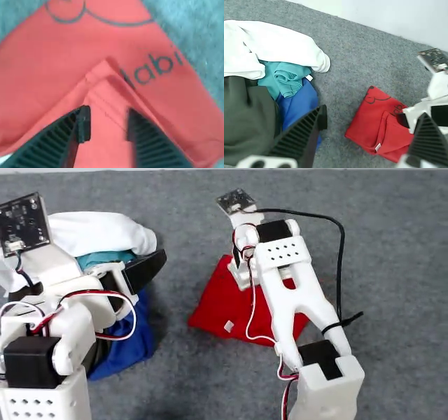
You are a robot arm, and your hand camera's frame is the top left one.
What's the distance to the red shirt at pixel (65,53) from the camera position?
I'd estimate 15.2 cm.

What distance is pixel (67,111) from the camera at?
Close to 15.7 cm.

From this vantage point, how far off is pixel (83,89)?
Roughly 15.7 cm from the viewpoint.

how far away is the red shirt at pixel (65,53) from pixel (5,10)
About 5.7 cm.

